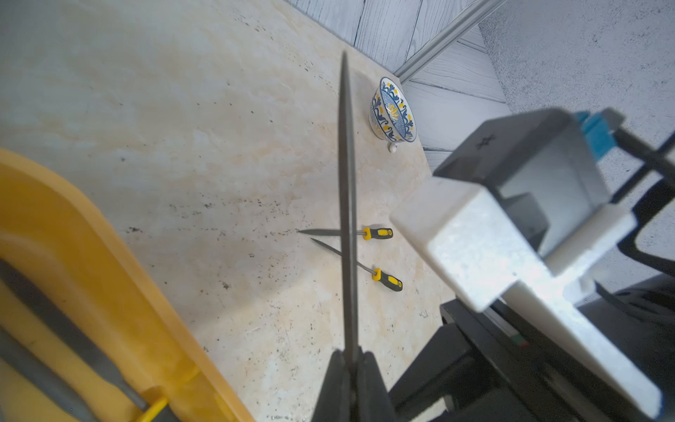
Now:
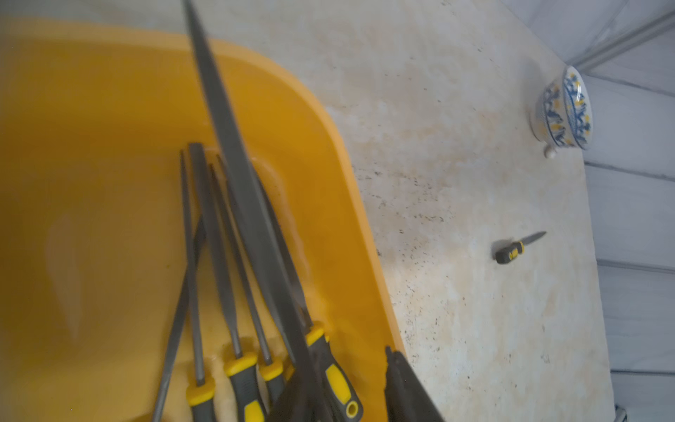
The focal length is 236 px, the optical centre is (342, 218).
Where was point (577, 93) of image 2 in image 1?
[398, 98]
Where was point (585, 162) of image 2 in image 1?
[426, 149]
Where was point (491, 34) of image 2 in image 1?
[317, 56]
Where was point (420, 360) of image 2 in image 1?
[298, 373]
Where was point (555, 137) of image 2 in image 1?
[388, 136]
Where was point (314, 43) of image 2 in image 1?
[81, 80]
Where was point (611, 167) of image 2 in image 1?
[439, 149]
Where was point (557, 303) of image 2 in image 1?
[424, 265]
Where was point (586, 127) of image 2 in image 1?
[410, 123]
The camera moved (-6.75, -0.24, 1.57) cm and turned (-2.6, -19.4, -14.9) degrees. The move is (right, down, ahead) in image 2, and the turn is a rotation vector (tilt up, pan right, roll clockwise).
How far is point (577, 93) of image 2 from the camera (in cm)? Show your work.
Same point in image 1: (398, 98)
Lens distortion: small, but non-square pixels can throw off triangulation
Estimated depth: about 40.4 cm
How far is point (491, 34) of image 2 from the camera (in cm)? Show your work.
Same point in image 1: (317, 56)
Lens distortion: small, but non-square pixels can throw off triangulation
Estimated depth: about 36.9 cm
